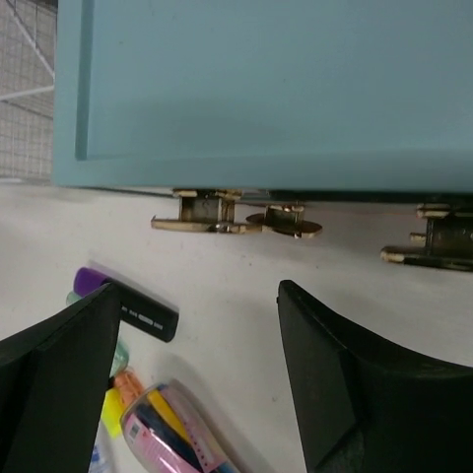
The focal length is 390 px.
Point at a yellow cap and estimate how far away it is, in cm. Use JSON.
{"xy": [113, 408], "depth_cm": 31.3}
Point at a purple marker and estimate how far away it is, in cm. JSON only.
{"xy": [142, 310], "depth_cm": 29.2}
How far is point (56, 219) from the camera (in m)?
0.37
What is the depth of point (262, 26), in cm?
8.9
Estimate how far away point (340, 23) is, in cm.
7.9
